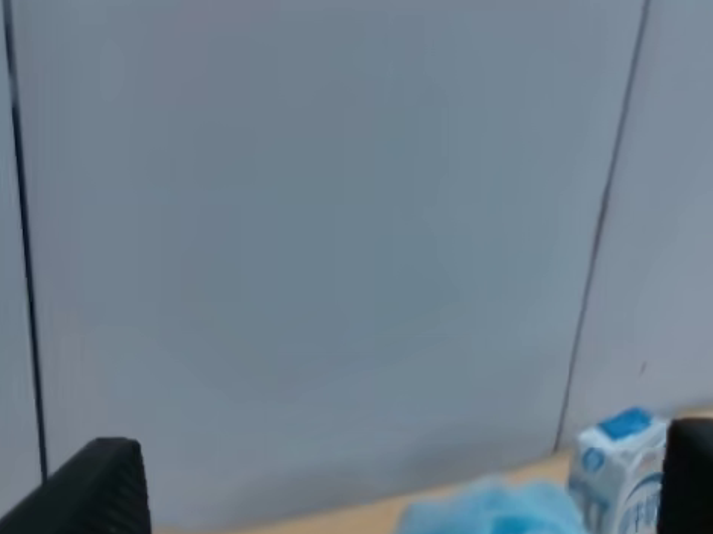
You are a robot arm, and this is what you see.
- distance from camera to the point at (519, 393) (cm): 70.1
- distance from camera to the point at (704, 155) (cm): 66.6
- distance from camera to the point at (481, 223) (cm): 61.3
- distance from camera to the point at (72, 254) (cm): 51.1
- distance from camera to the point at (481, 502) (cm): 49.1
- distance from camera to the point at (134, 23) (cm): 46.9
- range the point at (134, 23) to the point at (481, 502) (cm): 30.5
